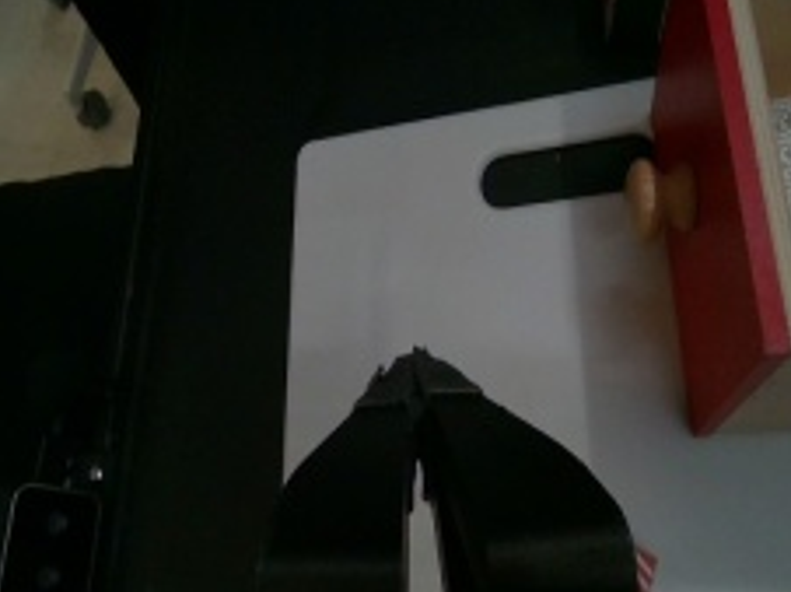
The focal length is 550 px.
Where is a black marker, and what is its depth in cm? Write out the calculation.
Pixel: (572, 176)
Opposite edges: (480, 186), (635, 160)
Span in the image = √((635 - 480)² + (186 - 160)²) = 157 px
Physical span ≈ 7.4 cm
Distance from the camera = focal length · physical span / span in the image = 550 · 7.4 / 157 = 25.9 cm
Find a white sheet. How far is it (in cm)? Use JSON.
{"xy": [467, 253], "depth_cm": 26.8}
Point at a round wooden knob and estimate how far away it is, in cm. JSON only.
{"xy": [652, 190], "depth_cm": 19.4}
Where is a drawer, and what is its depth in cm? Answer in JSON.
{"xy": [789, 85], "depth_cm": 23.9}
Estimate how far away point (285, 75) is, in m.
0.34
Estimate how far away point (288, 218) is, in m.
0.30
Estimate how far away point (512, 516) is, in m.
0.08
